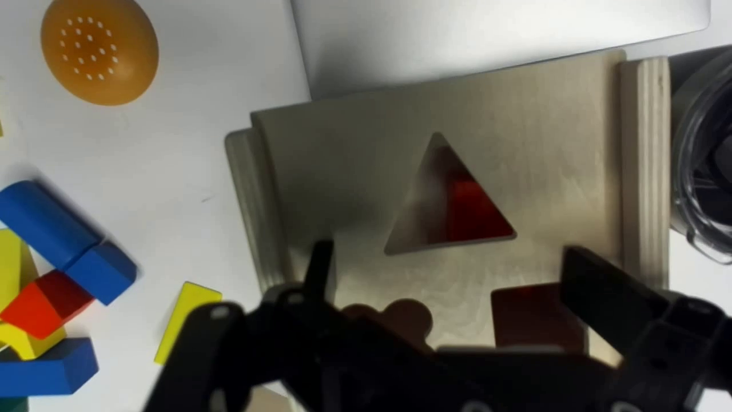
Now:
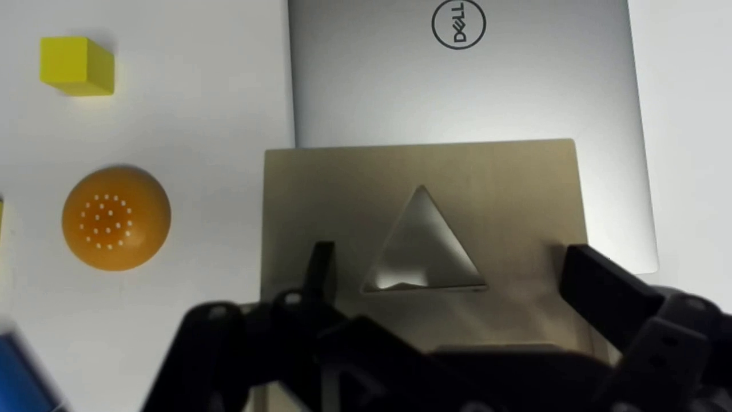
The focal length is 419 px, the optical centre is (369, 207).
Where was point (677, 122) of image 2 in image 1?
out of view
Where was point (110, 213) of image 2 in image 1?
[90, 38]
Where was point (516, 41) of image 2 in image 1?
out of view
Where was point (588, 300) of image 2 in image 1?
on the gripper
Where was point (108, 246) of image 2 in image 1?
[99, 76]
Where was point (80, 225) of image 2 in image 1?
[63, 55]
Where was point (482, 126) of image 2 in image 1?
out of view
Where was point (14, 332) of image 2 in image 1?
[35, 177]
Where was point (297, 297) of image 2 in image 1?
on the gripper
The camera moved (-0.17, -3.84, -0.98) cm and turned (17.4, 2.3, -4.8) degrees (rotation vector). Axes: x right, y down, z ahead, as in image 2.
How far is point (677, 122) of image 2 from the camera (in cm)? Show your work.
Same point in image 1: out of view, so can't triangulate
Depth by eye: about 28.5 cm
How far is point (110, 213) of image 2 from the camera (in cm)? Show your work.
Same point in image 1: (90, 38)
Lens distortion: small
Corrected for the turn = (90, 38) rotated by (-17.4, -2.3, 4.8) degrees = (98, 149)
Parallax in y = 149 - 213 = -64 px
Pixels from centre = 149 - 207 = -58 px
Depth = (focal length * move down - pixels from centre * move ahead) / parallax = (419 * (-3.84) - (-58) * (-0.98)) / (-64) = (-1608.96 - 56.84) / (-64) = -1665.8 / (-64) = 26.0 cm
